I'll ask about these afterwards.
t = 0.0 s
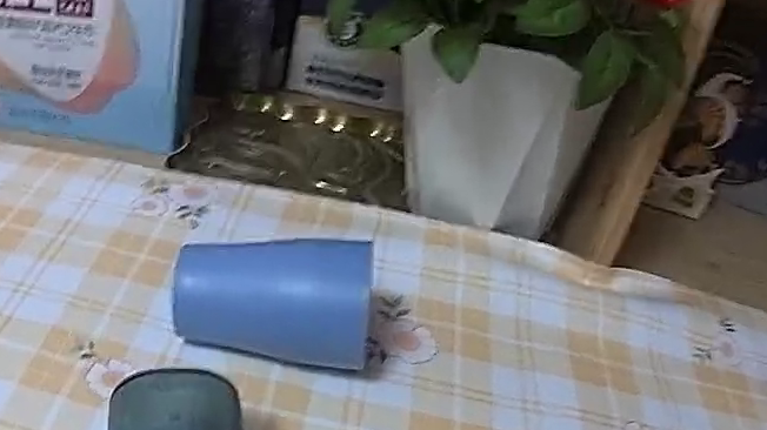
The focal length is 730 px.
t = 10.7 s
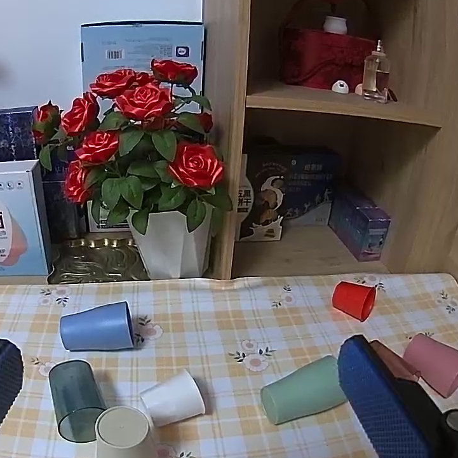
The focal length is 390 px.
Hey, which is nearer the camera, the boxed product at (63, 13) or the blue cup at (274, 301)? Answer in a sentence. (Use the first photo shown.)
The blue cup is in front.
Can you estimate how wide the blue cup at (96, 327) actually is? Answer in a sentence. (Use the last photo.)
I'd put it at 69 millimetres.
